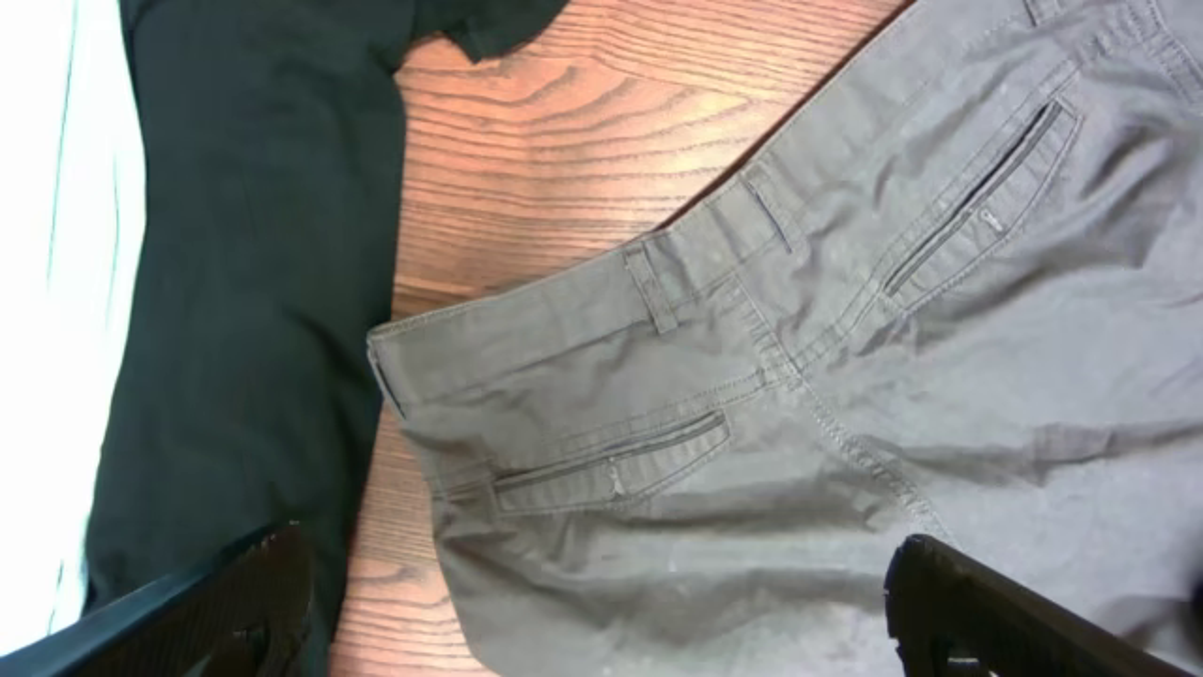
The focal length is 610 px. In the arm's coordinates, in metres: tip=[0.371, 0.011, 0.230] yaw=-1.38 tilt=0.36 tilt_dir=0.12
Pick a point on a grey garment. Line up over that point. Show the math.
Grey garment: at (884, 358)
Spot straight below the gripper: (591, 362)
Offset right in the image ≈ 0.159 m
Offset up in the image ≈ 0.003 m
Image right, in the arm's axes = (cos(yaw), sin(yaw)) = (cos(-1.38), sin(-1.38)) = (0.190, -0.982)
Image up, in the arm's axes = (-sin(yaw), cos(yaw)) = (0.982, 0.190)
Move = offset right * image right + offset up * image up = 0.159 * (0.190, -0.982) + 0.003 * (0.982, 0.190) = (0.033, -0.156) m
Target = tip + move = (0.371, 0.011) + (0.033, -0.156) = (0.404, -0.145) m
Distance to move = sqrt(0.033^2 + (-0.156)^2) = 0.159 m
Lined up to begin with (within 0.02 m)? 0.159 >= 0.02, so no
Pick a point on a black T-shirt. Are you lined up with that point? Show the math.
Black T-shirt: at (235, 454)
Spot straight below the gripper: (591, 362)
Offset right in the image ≈ -0.184 m
Offset up in the image ≈ -0.048 m
Image right, in the arm's axes = (cos(yaw), sin(yaw)) = (cos(-1.38), sin(-1.38)) = (0.190, -0.982)
Image up, in the arm's axes = (-sin(yaw), cos(yaw)) = (0.982, 0.190)
Move = offset right * image right + offset up * image up = -0.184 * (0.190, -0.982) + (-0.048) * (0.982, 0.190) = (-0.082, 0.172) m
Target = tip + move = (0.371, 0.011) + (-0.082, 0.172) = (0.289, 0.183) m
Distance to move = sqrt((-0.082)^2 + 0.172^2) = 0.191 m
Lined up (within 0.02 m)? 0.191 >= 0.02, so no
